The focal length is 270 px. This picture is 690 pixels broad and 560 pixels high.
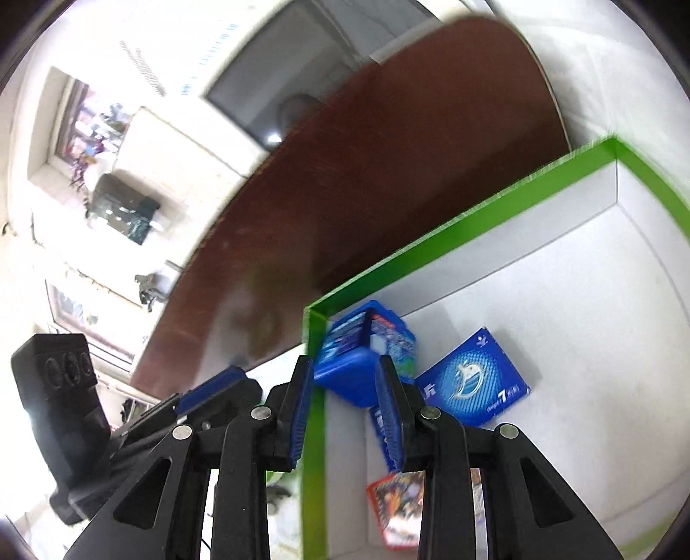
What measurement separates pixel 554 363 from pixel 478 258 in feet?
0.298

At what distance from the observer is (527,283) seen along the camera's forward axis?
158 mm

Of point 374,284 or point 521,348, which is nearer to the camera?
point 521,348

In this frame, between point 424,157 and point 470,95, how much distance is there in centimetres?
5.0

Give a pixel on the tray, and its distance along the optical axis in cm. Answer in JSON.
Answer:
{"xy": [475, 228], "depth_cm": 14.9}

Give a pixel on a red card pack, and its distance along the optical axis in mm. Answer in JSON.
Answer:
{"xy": [399, 515], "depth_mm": 128}

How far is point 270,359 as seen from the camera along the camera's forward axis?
0.314 metres

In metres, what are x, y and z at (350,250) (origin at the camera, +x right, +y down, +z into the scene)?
(0.006, -0.032, 0.189)

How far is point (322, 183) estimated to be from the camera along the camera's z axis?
0.149 m

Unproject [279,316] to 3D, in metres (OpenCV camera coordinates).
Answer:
(-0.060, 0.021, 0.247)

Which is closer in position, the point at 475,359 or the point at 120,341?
the point at 475,359

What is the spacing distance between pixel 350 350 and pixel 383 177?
0.107 metres

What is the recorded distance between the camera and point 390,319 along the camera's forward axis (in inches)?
7.33

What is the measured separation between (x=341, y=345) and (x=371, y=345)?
2.4 centimetres

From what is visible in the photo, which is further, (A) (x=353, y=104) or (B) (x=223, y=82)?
(B) (x=223, y=82)

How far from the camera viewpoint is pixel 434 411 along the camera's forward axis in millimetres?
77

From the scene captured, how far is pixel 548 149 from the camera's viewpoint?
0.388ft

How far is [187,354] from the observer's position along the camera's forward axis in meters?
0.313

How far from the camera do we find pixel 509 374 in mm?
129

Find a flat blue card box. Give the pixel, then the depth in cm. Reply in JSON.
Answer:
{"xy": [472, 381], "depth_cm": 14.4}
